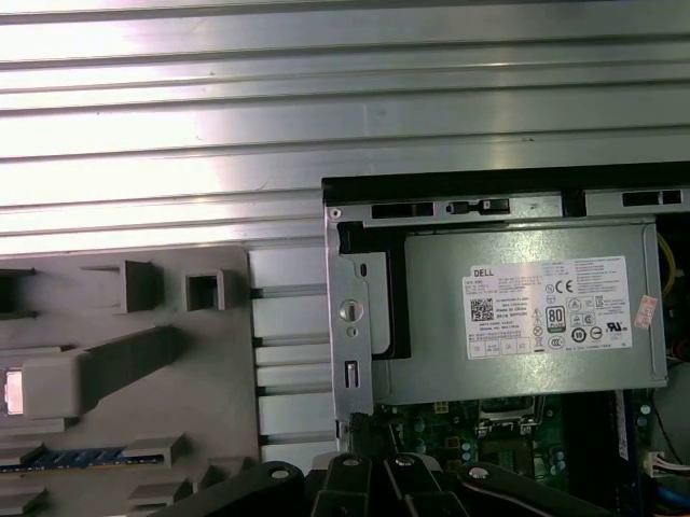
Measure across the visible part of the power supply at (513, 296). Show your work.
True size: about 7.6 cm
Edges: (509, 229), (521, 395)
Size in pixels = sqrt((521 - 509)^2 + (395 - 229)^2) = 166 px
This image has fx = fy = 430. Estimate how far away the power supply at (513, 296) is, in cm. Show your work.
Distance = focal length * true size / size in pixels = 430 * 7.6 / 166 = 19.7 cm
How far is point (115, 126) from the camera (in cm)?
35.3
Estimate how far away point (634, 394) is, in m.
0.335
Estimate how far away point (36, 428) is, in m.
0.326
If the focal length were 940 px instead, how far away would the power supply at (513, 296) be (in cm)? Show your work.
Distance = focal length * true size / size in pixels = 940 * 7.6 / 166 = 43.0 cm
